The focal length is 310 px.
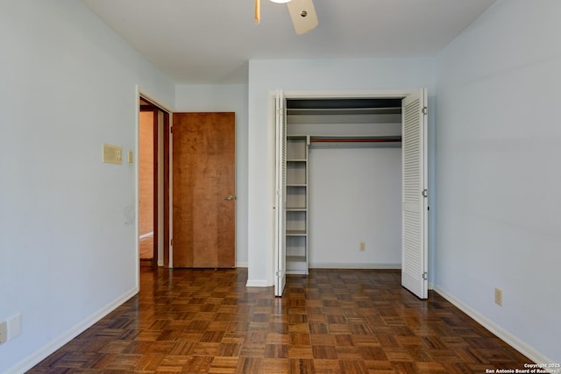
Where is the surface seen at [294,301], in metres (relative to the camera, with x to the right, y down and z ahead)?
(0.14, 1.08, 2.90)

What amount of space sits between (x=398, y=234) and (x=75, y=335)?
353 cm

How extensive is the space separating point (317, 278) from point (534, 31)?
290 cm

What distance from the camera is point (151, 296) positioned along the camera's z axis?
3070mm

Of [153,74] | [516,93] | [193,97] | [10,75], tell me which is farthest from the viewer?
[193,97]

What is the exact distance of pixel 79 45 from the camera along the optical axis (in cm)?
231

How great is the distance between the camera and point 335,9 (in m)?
2.39

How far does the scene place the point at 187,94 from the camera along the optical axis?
428 centimetres

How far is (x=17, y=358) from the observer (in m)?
1.77

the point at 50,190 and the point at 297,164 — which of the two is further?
the point at 297,164

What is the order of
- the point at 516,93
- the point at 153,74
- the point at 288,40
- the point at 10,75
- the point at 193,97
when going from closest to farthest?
the point at 10,75 < the point at 516,93 < the point at 288,40 < the point at 153,74 < the point at 193,97

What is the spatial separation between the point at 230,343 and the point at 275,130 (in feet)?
6.69

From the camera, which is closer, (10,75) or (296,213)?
(10,75)

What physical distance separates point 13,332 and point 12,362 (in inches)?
6.6

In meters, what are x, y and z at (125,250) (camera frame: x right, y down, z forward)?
(-1.47, 0.61, 2.93)

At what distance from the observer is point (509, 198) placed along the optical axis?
7.02 feet

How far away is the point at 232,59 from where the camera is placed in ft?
11.0

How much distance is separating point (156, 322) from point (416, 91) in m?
3.16

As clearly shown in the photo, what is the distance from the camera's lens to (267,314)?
8.61ft

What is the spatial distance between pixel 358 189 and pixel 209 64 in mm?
2384

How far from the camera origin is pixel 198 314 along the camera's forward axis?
261 centimetres

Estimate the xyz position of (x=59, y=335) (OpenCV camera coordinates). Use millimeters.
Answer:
(-1492, 1004, 2080)

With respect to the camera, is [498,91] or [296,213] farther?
[296,213]
